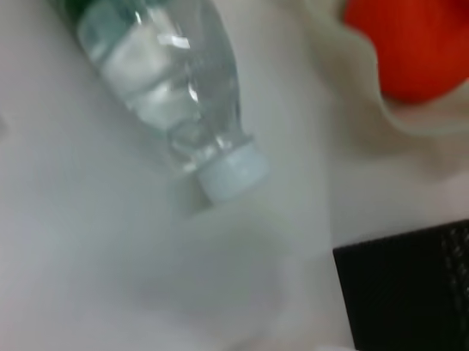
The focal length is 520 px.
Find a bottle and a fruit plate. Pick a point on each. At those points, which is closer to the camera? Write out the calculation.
Bottle: pixel (153, 36), depth: about 20.8 cm
Fruit plate: pixel (345, 56), depth: about 29.4 cm
Comparison: 20.8 < 29.4
Answer: bottle
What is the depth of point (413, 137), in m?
0.316
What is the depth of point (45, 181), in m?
0.236
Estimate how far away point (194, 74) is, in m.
0.215
